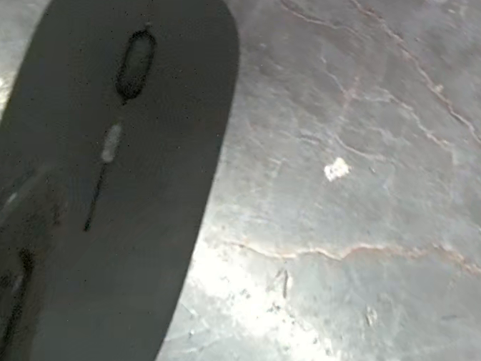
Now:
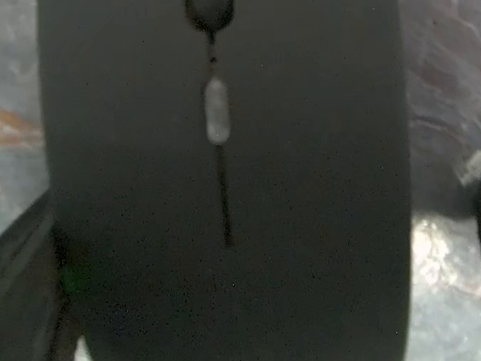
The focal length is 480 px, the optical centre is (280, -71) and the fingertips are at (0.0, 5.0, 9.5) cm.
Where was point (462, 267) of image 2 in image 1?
[327, 238]
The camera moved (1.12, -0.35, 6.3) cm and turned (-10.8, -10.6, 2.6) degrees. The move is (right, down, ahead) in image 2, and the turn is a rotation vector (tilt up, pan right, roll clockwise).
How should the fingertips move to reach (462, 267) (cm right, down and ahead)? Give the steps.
Match in image 1: (327, 238)
Lens distortion: small
With the camera's turn undone = (327, 238) rotated by (10.8, 10.6, -2.6) degrees = (422, 127)
Parallax in y = 127 − 267 = -140 px
Pixels from centre = 127 − (-71) = 198 px
Depth = (focal length × move down − pixels from centre × move ahead) ÷ parallax = (480 × (-0.35) − 198 × 6.3) ÷ (-140) = (-168 − 1247.4) ÷ (-140) = -1415.4 ÷ (-140) = 10.1 cm
Right of the camera ≈ 3.8 cm
Down from the camera ≈ 6.7 cm
Offset = (right, down, depth) − fingertips = (3.8, 6.7, 10.1) − (0.0, 5.0, 9.5) = (3.8, 1.7, 0.6) cm
Between the fingers? maybe
